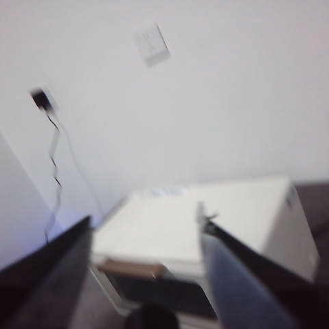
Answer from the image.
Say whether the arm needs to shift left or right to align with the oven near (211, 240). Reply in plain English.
The answer is right.

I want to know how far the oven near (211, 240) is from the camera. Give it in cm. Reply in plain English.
Its depth is about 11.0 cm.

